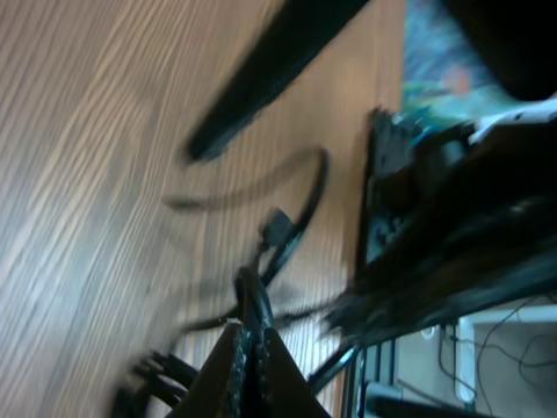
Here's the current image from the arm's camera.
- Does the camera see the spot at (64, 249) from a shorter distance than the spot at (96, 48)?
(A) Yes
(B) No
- A
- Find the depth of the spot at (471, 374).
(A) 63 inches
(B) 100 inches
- A
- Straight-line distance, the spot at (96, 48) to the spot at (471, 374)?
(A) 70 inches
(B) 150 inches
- A
